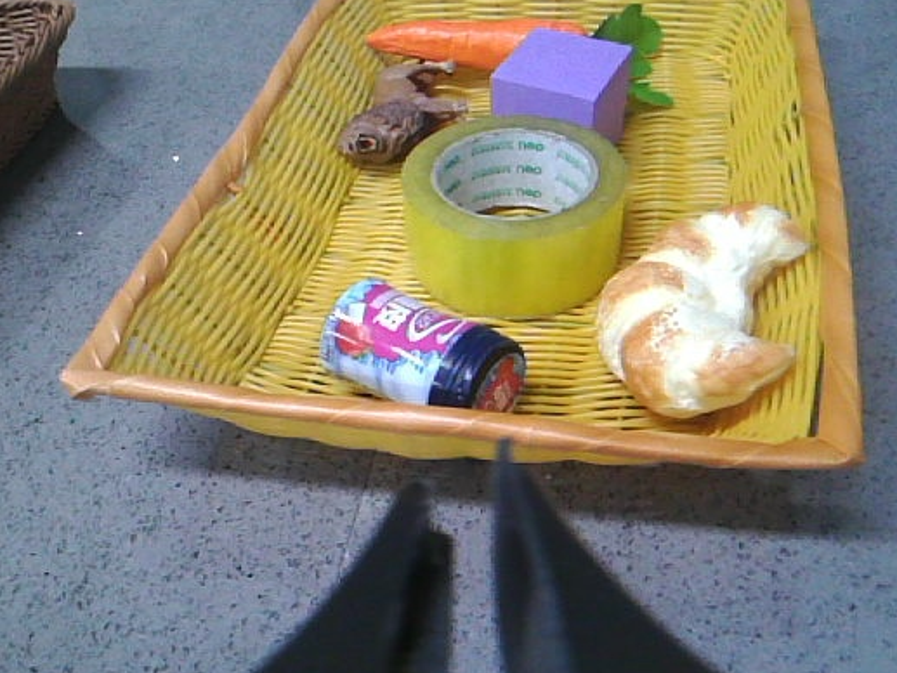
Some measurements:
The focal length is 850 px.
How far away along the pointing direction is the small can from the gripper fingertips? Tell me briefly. Looks like 217 millimeters.
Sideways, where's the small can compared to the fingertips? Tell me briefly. 17 millimeters left to line up with the small can.
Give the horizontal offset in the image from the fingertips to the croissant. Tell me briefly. That's 88 millimeters right.
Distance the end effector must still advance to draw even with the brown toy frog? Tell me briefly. The brown toy frog is 407 millimeters ahead.
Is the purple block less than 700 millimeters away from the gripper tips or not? Yes
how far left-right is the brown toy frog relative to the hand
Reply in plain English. 43 millimeters left to line up with the brown toy frog.
